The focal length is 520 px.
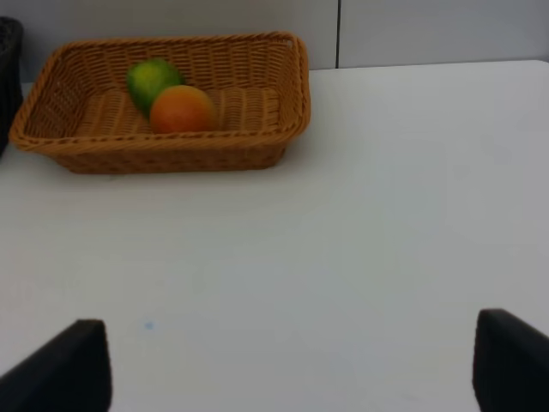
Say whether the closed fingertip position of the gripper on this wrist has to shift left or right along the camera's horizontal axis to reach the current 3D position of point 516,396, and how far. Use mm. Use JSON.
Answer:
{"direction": "right", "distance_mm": 43}

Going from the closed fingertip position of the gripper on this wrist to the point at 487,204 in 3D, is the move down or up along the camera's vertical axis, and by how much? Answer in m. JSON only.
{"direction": "up", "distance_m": 0.032}

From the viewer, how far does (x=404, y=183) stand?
52.7 cm

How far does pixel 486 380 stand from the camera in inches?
4.42

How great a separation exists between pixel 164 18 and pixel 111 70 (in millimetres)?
89

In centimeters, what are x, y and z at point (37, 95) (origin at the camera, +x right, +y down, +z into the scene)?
(-25.0, -11.7, 55.3)

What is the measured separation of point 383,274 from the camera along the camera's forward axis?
45.4 cm

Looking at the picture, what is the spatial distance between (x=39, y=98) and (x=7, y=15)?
0.153 meters

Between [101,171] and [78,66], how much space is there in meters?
0.158

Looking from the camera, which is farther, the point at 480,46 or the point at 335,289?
the point at 480,46

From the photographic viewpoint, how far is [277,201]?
1.702 feet

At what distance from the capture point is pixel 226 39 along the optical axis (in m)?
0.623

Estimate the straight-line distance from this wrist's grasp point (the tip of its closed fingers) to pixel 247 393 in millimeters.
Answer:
289

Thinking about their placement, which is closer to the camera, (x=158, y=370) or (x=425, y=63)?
(x=158, y=370)

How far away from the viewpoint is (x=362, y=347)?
0.409m

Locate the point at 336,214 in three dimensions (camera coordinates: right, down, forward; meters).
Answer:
(0.058, 0.007, 0.503)

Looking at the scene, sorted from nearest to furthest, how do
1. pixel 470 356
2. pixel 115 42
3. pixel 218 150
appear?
pixel 470 356 < pixel 218 150 < pixel 115 42

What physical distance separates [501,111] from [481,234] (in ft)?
0.626

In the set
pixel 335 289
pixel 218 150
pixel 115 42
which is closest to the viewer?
pixel 335 289

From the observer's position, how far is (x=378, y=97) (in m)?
0.626

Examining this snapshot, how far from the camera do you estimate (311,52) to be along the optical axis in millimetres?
659

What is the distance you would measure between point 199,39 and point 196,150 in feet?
0.624

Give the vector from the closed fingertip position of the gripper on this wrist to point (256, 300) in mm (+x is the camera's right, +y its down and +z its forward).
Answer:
(-19, 49, 321)

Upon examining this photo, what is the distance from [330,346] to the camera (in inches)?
16.13

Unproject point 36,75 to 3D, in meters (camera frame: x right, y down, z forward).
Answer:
(-0.312, -0.172, 0.686)

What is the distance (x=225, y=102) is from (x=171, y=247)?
0.218 meters

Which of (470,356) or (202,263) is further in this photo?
(202,263)
